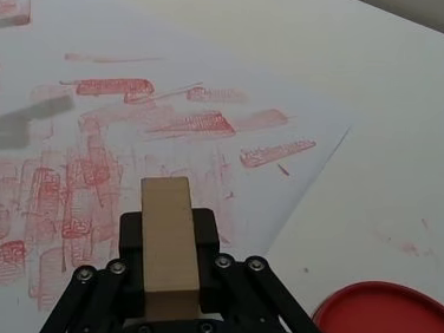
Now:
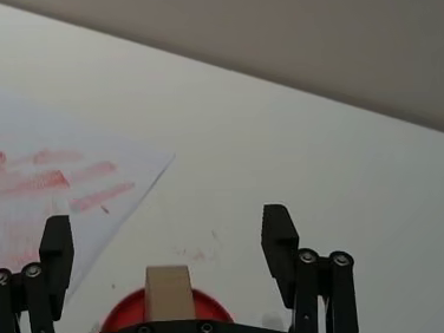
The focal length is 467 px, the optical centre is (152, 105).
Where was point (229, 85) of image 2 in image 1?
[416, 37]
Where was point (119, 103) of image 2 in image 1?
[282, 41]
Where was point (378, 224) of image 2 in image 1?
out of view
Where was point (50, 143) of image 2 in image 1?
[204, 78]
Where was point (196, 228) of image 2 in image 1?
[401, 211]
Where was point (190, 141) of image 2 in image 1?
[377, 99]
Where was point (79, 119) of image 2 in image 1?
[236, 54]
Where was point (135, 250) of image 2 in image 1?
[326, 227]
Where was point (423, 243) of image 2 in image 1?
out of view
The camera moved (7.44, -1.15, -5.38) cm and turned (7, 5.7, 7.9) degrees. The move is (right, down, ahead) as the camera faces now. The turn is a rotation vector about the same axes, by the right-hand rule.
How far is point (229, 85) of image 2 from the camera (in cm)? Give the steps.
Same point in image 1: (416, 37)
Lens distortion: small
Corrected for the turn = (416, 37) rotated by (-7, -5.7, -7.9) degrees = (348, 66)
Parallax in x = 348 − 229 = 119 px
Pixels from centre = 348 − 152 = 196 px
Depth = (focal length × move right − pixels from centre × move ahead) / parallax = (467 × 7.44 − 196 × (-5.38)) / 119 = (3474.48 − (-1054.48)) / 119 = 4528.96 / 119 = 38.1 cm
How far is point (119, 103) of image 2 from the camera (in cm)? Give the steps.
Same point in image 1: (282, 41)
Lens distortion: small
Corrected for the turn = (282, 41) rotated by (-7, -5.7, -7.9) degrees = (226, 86)
Parallax in x = 226 − 119 = 107 px
Pixels from centre = 226 − 152 = 74 px
Depth = (focal length × move right − pixels from centre × move ahead) / parallax = (467 × 7.44 − 74 × (-5.38)) / 107 = (3474.48 − (-398.12)) / 107 = 3872.6 / 107 = 36.2 cm
